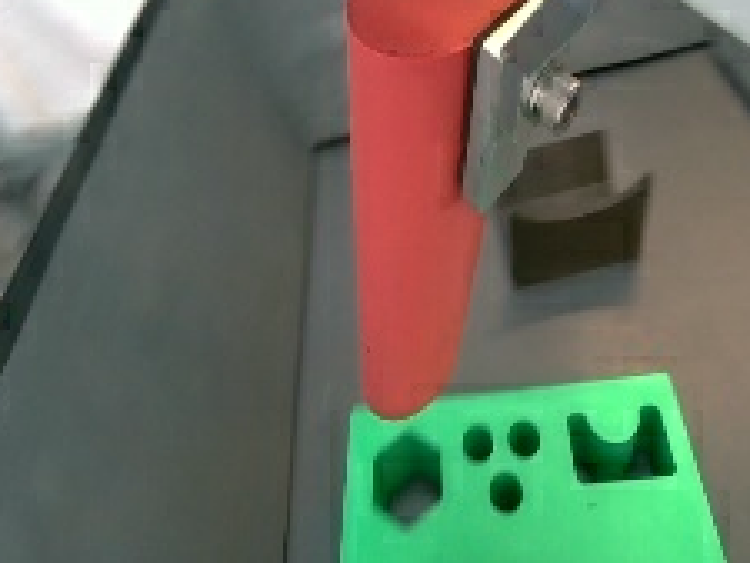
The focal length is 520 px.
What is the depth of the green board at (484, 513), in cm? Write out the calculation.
Actual size ≈ 22.7 cm
Edge pixels: (345, 513), (708, 513)
Size in pixels = 708 - 345 = 363 px
Distance = focal length · actual size / size in pixels = 520 · 22.7 / 363 = 32.5 cm
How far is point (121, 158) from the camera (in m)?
0.46
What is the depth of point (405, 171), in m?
0.14
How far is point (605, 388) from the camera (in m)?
0.37
